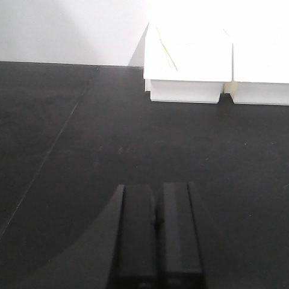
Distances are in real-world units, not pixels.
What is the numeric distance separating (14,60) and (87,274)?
2.602ft

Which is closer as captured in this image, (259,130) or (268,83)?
(259,130)

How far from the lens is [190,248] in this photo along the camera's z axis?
0.265 feet

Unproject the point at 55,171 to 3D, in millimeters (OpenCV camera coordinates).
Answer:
(-112, 34, 384)

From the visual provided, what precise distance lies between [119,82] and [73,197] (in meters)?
0.35

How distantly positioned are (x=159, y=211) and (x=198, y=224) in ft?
0.05

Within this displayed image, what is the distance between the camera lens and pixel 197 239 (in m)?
0.08

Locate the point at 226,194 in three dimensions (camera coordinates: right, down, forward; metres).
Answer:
(0.096, 0.059, 0.349)

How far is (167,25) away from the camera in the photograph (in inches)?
26.40

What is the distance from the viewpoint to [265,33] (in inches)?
26.45

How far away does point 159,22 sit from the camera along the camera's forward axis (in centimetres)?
64.7

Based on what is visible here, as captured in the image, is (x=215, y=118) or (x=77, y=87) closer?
(x=215, y=118)

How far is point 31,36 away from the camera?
2.373 ft

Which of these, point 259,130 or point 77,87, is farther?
point 77,87

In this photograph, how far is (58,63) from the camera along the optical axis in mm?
750

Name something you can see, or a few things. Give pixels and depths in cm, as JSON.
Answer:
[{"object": "black counter", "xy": [59, 150], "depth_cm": 42.3}]

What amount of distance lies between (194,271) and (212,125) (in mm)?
427

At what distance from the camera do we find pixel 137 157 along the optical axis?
0.41 m
